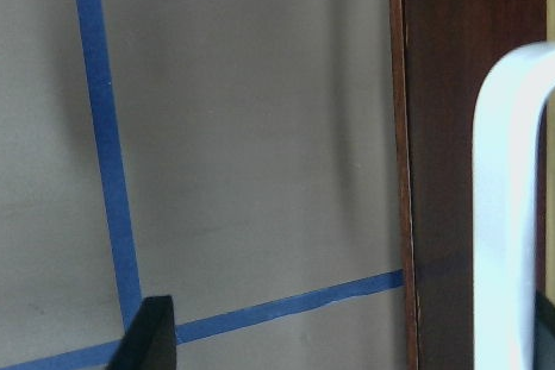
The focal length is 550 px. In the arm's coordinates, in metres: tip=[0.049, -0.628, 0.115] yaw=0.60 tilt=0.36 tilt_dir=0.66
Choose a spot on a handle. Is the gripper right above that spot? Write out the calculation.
Handle: at (515, 91)
Spot straight below the gripper: (238, 205)
Error right in the picture ≈ 0.029 m
Error up in the picture ≈ 0.064 m
Picture right, in the arm's axes = (cos(yaw), sin(yaw)) = (cos(0.60), sin(0.60)) = (0.825, 0.565)
Picture up, in the arm's axes = (-sin(yaw), cos(yaw)) = (-0.565, 0.825)
Move = error right × picture right + error up × picture up = 0.029 × (0.825, 0.565) + 0.064 × (-0.565, 0.825) = (-0.012, 0.069) m
Goal = tip + move = (0.049, -0.628) + (-0.012, 0.069) = (0.037, -0.559) m
Length of the move = √((-0.012)² + 0.069²) = 0.070 m
Lined up (within 0.02 m)? 0.070 ≥ 0.02, so no
